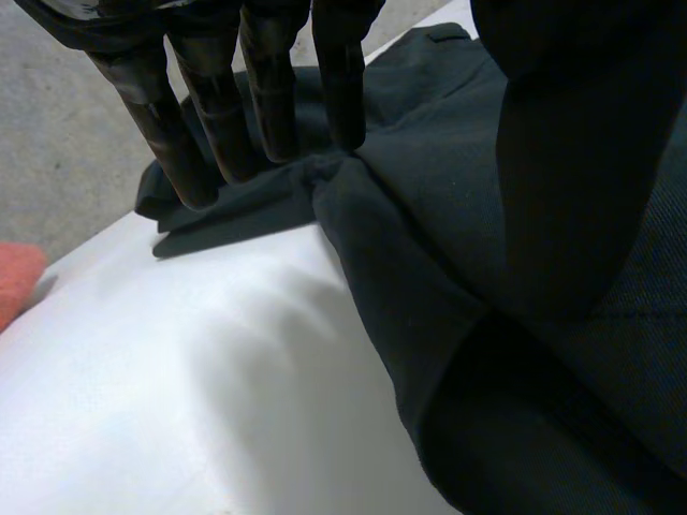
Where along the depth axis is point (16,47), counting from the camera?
50.9 centimetres.
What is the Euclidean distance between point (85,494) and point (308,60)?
Looks like 71.3 centimetres.
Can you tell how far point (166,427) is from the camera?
I'd estimate 18.7 centimetres.
